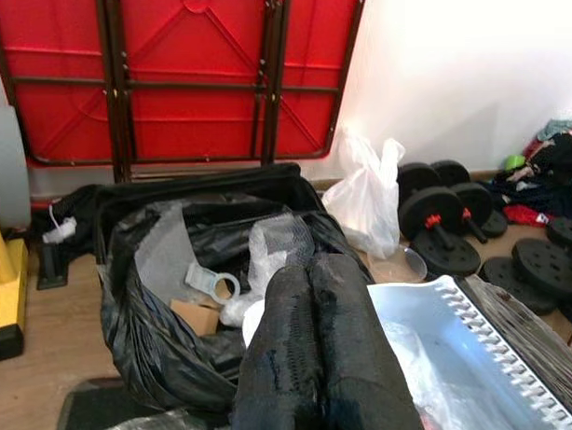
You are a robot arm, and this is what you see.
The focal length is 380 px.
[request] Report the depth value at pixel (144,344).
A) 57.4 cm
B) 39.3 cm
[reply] A
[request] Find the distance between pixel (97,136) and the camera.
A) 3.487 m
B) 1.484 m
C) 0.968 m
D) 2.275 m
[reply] C
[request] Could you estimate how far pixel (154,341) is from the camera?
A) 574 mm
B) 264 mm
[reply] A
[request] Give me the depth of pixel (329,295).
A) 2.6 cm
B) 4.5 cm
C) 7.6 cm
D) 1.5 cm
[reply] C
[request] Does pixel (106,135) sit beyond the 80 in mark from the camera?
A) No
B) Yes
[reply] A
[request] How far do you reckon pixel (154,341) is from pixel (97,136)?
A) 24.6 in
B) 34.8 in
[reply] A
